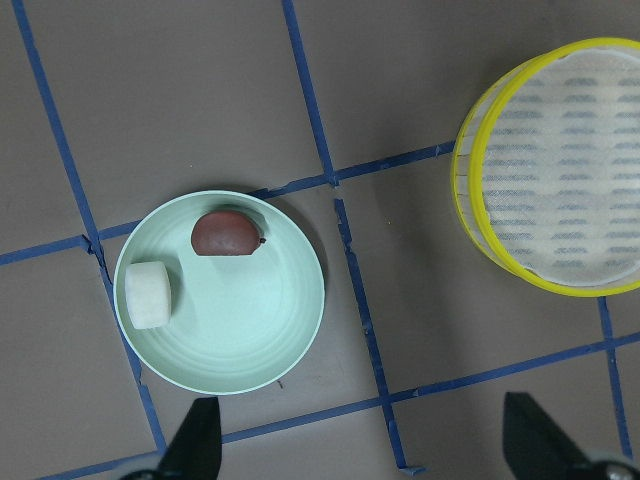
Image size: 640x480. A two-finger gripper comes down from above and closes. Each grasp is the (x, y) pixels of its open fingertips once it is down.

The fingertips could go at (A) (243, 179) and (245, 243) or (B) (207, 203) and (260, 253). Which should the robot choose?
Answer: B

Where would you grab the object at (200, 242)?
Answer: [[229, 198], [231, 261]]

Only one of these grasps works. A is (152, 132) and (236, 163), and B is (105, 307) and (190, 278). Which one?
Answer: B

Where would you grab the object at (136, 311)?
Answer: [[127, 345], [189, 286]]

